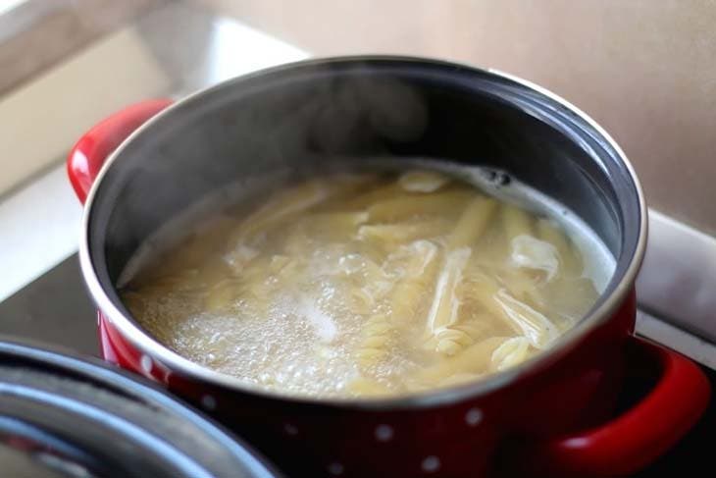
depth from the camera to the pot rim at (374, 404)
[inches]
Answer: About 20.3 inches.
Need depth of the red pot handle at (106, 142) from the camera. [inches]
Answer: About 25.7 inches.
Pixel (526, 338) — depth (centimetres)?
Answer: About 61.2 centimetres.
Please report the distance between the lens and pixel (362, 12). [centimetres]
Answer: About 78.2 centimetres.
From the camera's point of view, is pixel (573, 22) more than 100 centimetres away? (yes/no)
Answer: No.
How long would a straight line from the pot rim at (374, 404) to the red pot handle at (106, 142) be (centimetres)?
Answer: About 20.0 centimetres.
